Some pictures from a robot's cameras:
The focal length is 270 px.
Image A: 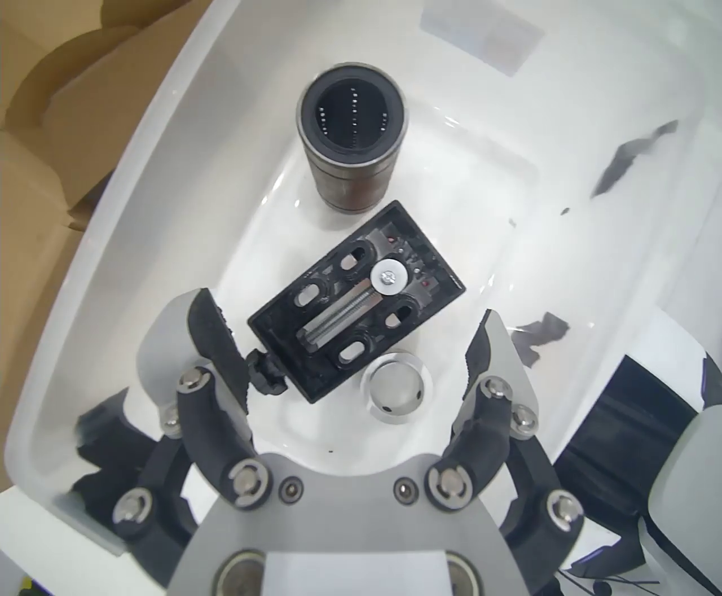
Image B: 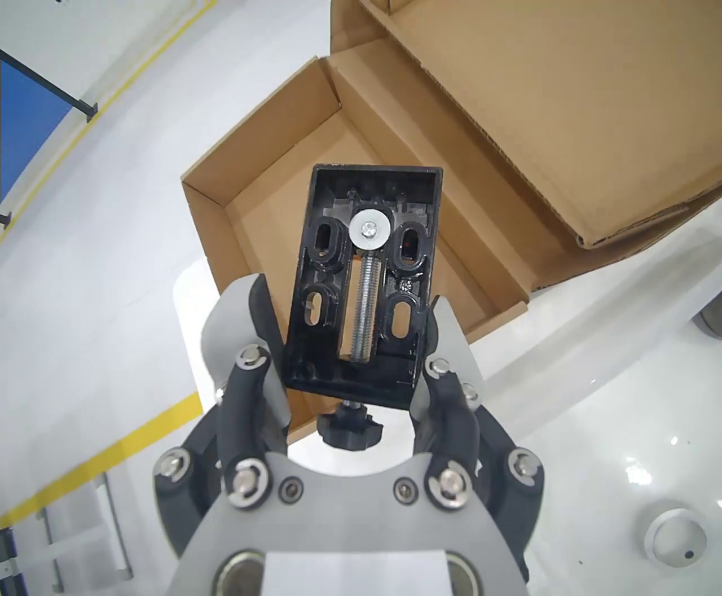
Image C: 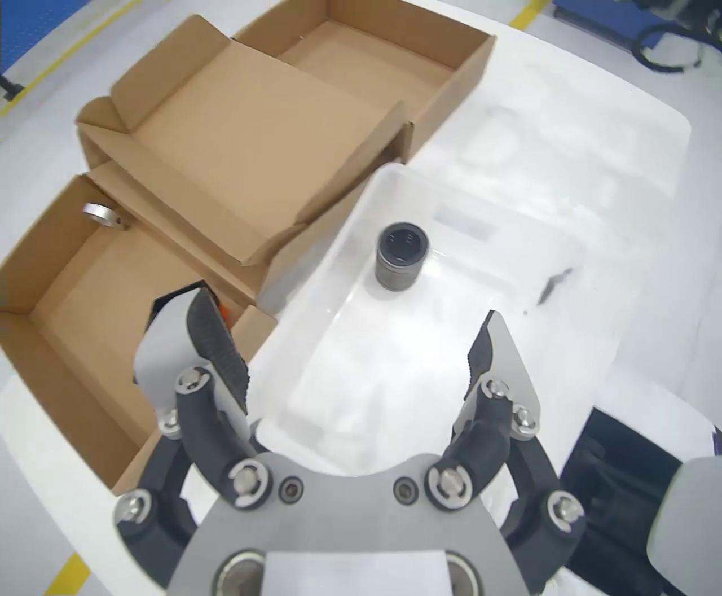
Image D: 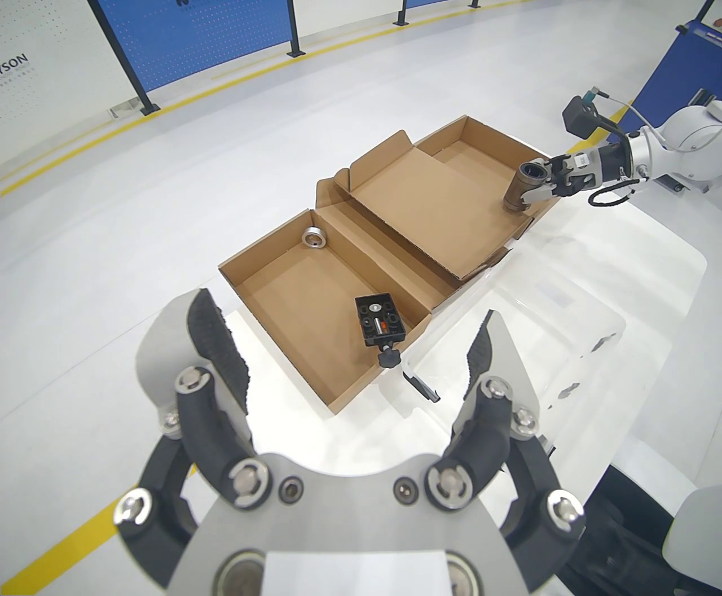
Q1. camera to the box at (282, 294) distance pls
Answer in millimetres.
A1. about 513 millimeters

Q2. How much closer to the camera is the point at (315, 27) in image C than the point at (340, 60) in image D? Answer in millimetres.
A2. 1762 millimeters

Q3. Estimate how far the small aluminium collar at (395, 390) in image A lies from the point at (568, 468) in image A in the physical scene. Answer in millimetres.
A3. about 621 millimeters

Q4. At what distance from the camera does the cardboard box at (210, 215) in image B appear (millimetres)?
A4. about 319 millimeters

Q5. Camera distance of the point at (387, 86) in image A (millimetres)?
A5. about 119 millimeters

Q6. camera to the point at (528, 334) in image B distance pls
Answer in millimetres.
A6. about 219 millimeters

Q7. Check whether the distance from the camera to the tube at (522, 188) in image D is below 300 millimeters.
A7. no

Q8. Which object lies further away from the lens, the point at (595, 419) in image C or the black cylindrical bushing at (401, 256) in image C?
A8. the point at (595, 419) in image C

